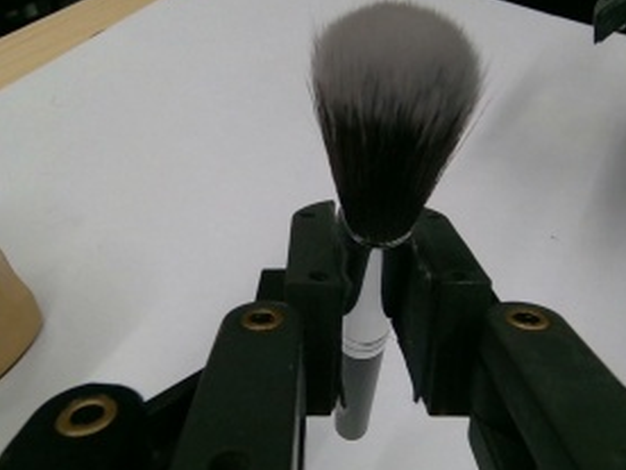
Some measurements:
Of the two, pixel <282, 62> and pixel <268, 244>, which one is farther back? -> pixel <282, 62>
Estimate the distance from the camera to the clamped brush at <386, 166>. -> The depth is 0.071 m.
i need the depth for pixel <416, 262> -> Close to 0.087 m.
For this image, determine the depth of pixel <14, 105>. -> 0.347 m or so.
